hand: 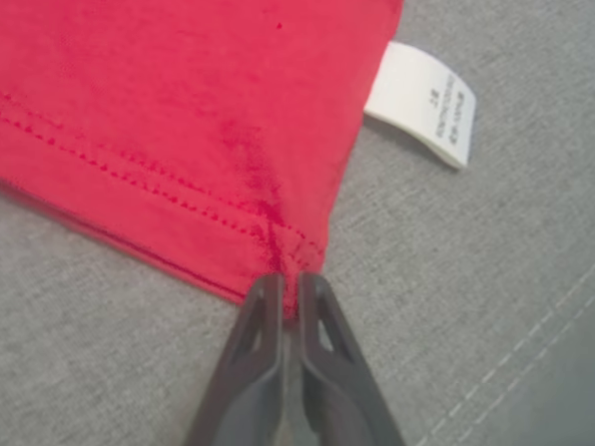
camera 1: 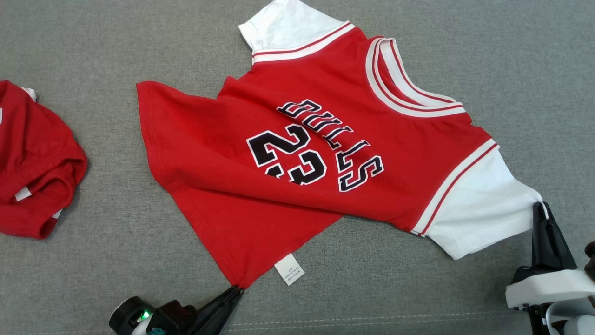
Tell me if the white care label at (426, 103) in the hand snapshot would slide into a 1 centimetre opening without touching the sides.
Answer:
No
